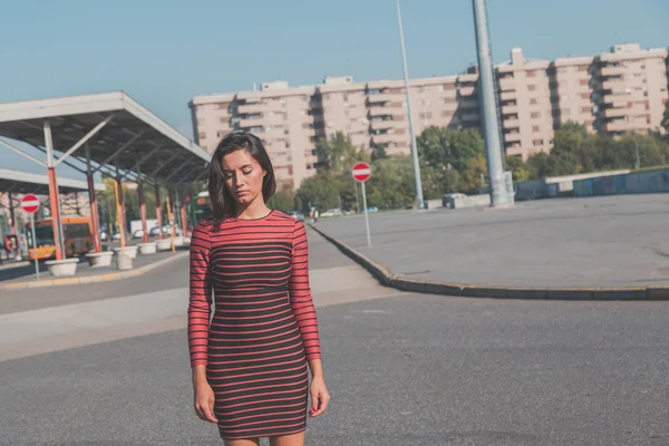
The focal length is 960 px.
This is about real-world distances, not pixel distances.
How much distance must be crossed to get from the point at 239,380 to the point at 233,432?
7.2 inches

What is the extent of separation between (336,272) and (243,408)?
1785 cm

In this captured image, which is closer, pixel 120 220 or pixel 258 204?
pixel 258 204

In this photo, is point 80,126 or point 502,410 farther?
point 80,126

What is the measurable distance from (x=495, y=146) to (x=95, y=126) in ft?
91.3

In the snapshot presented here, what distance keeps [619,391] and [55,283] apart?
867 inches

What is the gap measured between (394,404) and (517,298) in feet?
22.3

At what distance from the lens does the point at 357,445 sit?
5.54 meters

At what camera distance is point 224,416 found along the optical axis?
10.7ft

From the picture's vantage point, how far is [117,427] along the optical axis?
6461 millimetres

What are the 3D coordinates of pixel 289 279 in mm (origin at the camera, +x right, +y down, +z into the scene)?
(-160, 199, 3406)

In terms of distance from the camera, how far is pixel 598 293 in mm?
12234

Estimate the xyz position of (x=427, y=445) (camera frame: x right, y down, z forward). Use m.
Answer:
(0.52, 1.25, 5.39)

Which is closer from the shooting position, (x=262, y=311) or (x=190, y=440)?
(x=262, y=311)

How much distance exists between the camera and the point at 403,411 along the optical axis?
250 inches

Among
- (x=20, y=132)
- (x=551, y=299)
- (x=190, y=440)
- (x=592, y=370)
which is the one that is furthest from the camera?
(x=20, y=132)

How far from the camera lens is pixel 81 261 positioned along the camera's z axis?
152 feet

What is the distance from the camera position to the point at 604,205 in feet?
152

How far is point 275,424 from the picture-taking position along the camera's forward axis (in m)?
3.27

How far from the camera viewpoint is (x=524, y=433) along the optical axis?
5.54 m

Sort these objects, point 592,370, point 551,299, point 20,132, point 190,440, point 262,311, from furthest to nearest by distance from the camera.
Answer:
point 20,132 > point 551,299 > point 592,370 > point 190,440 > point 262,311

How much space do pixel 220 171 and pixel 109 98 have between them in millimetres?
24745

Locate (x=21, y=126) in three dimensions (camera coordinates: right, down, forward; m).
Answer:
(-9.34, -2.88, 28.72)
